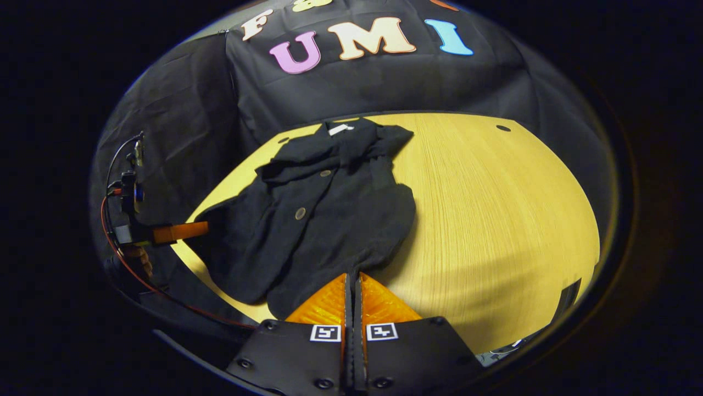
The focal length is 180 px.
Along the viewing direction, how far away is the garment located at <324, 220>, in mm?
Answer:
The camera sees the garment located at <324, 220> at a depth of 255 millimetres.
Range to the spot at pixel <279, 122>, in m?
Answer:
The spot at pixel <279, 122> has a depth from the camera of 0.912 metres.
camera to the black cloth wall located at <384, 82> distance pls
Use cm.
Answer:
In this image, the depth of the black cloth wall located at <384, 82> is roughly 61.4 centimetres.
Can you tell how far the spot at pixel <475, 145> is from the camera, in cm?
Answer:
The spot at pixel <475, 145> is at a depth of 32.1 centimetres.
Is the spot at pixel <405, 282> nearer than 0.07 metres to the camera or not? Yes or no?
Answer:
No.
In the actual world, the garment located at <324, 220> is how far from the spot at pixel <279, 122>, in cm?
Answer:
In the real scene, the garment located at <324, 220> and the spot at pixel <279, 122> are separated by 99.5 centimetres, point to point.
